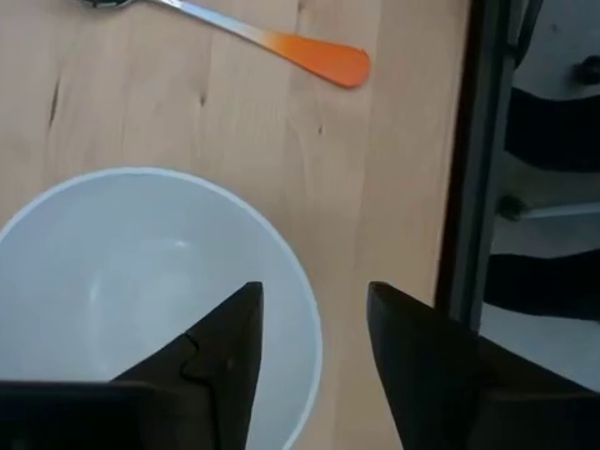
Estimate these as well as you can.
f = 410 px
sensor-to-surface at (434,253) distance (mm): 243
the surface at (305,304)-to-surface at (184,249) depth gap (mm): 62
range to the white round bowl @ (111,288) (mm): 223
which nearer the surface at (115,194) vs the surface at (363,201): surface at (115,194)
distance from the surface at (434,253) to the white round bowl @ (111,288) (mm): 188
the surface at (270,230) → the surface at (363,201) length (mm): 95
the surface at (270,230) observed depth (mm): 158
